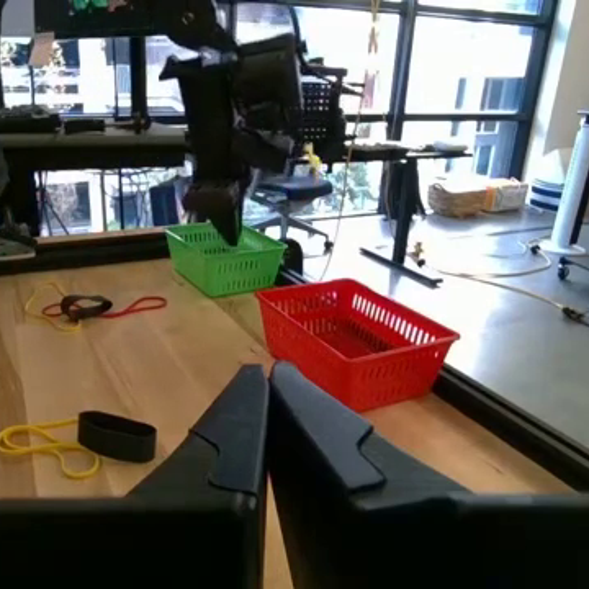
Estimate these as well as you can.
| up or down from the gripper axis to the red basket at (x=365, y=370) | down |
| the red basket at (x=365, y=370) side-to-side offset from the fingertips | right 9.4 cm |
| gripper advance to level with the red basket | 24.6 cm |
